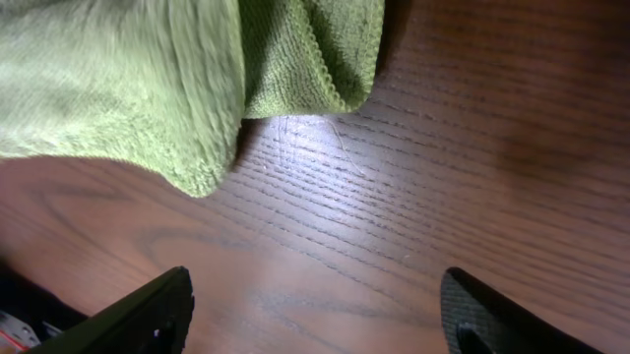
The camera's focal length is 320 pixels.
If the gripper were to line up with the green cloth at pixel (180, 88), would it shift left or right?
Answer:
It's left for the green cloth at pixel (180, 88).
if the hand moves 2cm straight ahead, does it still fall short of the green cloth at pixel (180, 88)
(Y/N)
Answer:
Y.
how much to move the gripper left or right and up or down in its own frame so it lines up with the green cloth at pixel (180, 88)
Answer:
The gripper should go 5.1cm left and 5.1cm up.
